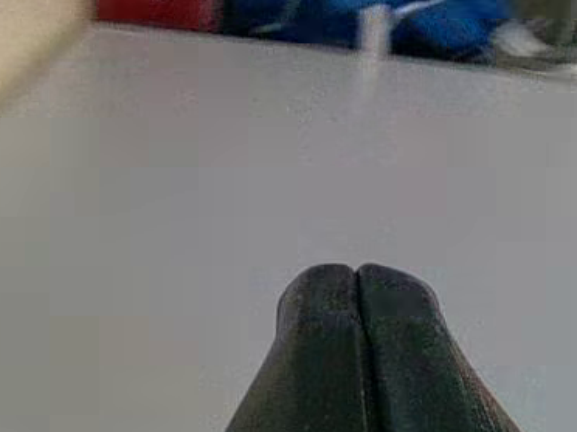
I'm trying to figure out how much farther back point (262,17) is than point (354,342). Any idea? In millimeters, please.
~756 mm

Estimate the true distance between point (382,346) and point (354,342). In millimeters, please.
~3 mm

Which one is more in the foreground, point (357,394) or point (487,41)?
point (357,394)

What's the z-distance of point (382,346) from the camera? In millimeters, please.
~71 mm

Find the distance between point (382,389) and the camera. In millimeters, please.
~66 mm

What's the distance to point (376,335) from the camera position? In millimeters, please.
~73 mm

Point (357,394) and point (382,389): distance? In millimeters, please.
~4 mm

